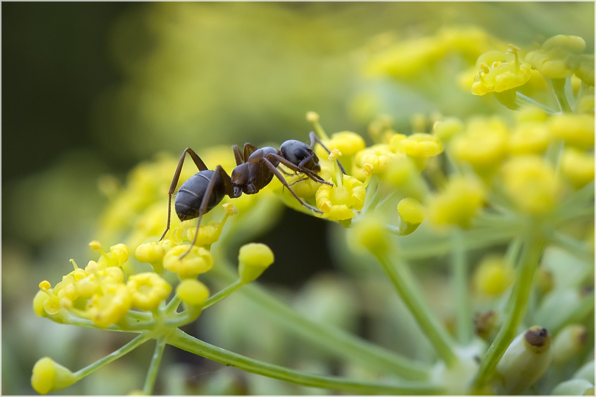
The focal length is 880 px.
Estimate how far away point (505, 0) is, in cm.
5.1
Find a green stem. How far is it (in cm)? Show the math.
Location: (294, 375)
Edges: (167, 341), (444, 391)
Span in the image = √((444 - 167)² + (391 - 341)²) = 281 px
Physical span ≈ 1.2 cm
Depth = focal length · physical span / span in the image = 880 · 1.2 / 281 = 3.8 cm
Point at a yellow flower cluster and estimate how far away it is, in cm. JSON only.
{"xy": [102, 290], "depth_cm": 3.6}
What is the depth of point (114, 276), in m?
0.04
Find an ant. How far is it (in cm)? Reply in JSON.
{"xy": [242, 177], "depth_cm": 4.7}
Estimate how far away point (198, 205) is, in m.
0.04
